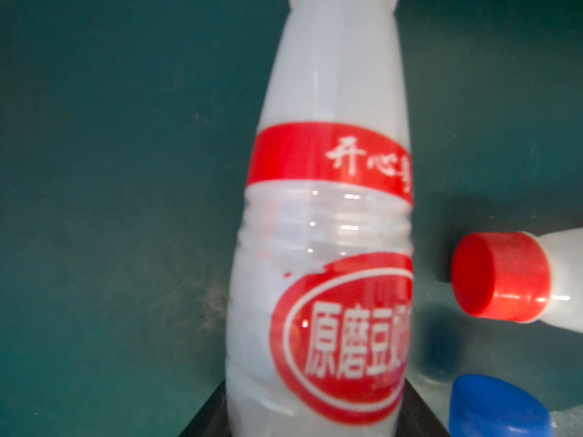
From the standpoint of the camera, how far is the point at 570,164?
95 millimetres

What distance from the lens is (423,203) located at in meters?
0.099

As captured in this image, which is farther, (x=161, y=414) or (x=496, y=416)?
(x=161, y=414)

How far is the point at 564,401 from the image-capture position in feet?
0.338

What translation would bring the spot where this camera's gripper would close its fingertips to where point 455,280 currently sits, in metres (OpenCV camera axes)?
(0.061, -0.035, 0.004)

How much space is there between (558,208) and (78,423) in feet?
0.767

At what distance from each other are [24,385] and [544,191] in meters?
0.242

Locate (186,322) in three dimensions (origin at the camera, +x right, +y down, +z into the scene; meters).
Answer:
(-0.046, 0.043, 0.108)

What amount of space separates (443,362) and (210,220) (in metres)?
0.120

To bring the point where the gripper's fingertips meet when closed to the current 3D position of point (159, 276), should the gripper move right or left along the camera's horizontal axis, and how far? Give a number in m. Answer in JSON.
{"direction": "left", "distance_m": 0.061}

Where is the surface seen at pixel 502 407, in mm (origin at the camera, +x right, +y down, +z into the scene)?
(78, 65, 79)

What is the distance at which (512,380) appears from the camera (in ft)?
0.339

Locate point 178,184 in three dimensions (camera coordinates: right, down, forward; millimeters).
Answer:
(-45, -12, 103)

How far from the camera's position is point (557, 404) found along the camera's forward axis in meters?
0.103

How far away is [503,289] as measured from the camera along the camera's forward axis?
0.075 m

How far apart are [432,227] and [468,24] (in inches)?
2.84

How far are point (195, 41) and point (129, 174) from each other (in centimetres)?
5.4

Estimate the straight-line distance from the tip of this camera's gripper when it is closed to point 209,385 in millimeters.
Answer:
49

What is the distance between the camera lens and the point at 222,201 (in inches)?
4.05

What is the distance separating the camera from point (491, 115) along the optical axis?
96 millimetres

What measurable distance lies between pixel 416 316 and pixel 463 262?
0.030 m

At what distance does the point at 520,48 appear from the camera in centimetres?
9.3

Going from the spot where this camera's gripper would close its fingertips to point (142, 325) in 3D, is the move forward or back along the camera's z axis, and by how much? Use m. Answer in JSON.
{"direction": "forward", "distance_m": 0.019}

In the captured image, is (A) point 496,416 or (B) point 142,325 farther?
(B) point 142,325
